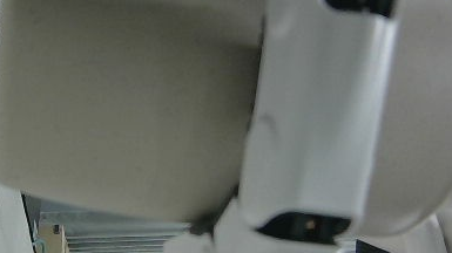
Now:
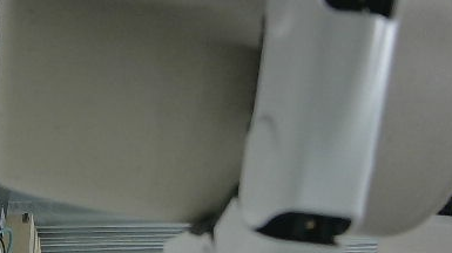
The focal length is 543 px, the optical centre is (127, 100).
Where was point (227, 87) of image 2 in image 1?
moved
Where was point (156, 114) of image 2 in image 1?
moved
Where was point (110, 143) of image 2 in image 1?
moved
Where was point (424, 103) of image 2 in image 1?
moved
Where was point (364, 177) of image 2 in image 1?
on the gripper
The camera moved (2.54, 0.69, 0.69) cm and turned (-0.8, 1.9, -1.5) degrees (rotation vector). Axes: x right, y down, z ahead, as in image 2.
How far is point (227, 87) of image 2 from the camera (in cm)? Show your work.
In image 1: it moved, so can't triangulate
Depth by eye ≈ 9.5 cm
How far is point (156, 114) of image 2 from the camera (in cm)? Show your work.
In image 1: it moved, so can't triangulate
Depth by eye ≈ 9.7 cm
